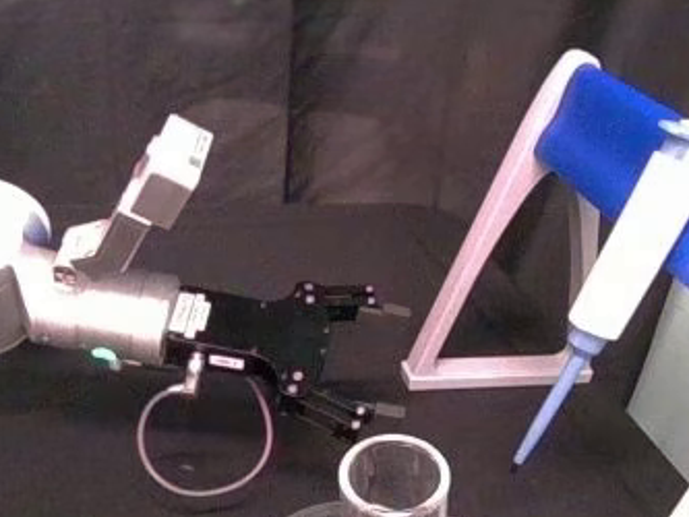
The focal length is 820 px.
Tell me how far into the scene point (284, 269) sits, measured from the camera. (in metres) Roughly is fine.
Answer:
Around 0.82m.
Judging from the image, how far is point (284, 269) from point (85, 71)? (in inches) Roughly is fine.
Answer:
Around 11in.
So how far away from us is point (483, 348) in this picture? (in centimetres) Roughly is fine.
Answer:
I'd say 73cm.
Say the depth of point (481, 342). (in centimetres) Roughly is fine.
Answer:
About 74cm.
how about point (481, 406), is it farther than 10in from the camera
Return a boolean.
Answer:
True
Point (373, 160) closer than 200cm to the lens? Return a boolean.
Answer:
True
